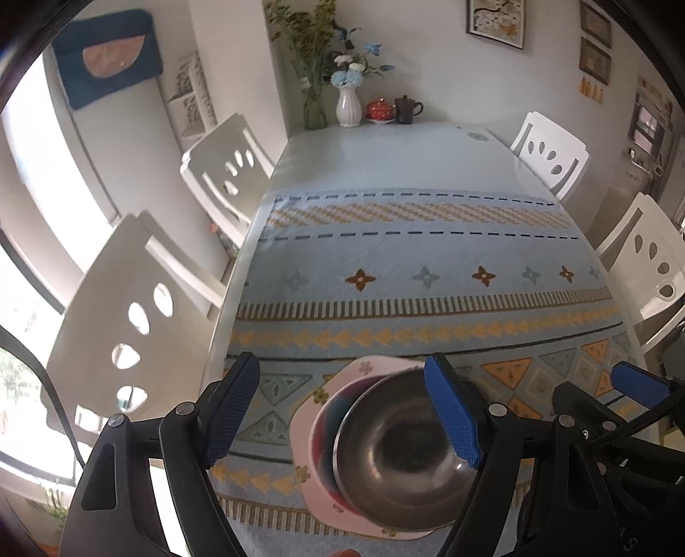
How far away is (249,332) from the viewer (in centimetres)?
34.9

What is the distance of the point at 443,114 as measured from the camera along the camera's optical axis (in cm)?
84.0

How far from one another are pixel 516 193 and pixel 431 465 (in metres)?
0.634

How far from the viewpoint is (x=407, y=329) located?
33.3 centimetres

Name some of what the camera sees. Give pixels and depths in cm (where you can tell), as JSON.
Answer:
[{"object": "pink plate", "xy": [307, 432]}, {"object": "stacked dishes", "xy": [385, 450], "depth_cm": 16.2}]

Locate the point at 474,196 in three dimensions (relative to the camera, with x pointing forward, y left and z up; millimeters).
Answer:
(512, -302, 201)

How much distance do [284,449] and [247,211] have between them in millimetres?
552

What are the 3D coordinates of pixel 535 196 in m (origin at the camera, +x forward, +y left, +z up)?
(0.514, -0.507, 0.233)

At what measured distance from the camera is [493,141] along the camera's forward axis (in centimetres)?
74.8

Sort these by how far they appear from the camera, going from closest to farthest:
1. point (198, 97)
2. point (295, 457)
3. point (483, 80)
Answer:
point (295, 457) → point (198, 97) → point (483, 80)

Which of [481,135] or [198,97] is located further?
[481,135]

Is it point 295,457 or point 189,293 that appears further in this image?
point 189,293

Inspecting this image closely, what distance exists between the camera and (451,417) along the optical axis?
0.265 feet

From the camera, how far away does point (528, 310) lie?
1.072 ft

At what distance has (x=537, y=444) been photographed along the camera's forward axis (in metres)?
0.054

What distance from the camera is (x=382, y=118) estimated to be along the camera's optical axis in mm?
809

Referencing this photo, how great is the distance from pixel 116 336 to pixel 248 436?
0.232 metres

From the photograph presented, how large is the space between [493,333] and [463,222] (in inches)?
9.31
